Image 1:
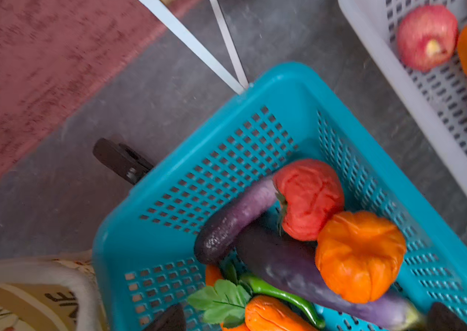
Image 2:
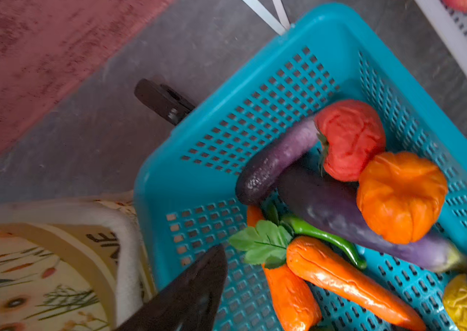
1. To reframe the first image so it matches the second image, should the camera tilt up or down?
Down.
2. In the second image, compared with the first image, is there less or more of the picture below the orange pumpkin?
More.
